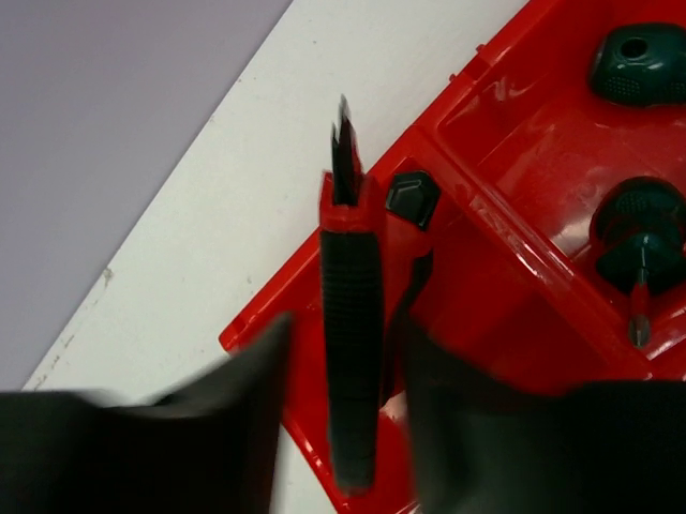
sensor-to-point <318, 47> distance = 281 millimeters.
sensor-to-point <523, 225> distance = 149 millimeters.
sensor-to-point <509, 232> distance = 148 millimeters.
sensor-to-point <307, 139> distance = 283 millimeters.
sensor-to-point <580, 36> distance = 176 millimeters.
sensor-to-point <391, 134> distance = 257 millimeters.
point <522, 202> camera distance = 218 millimeters.
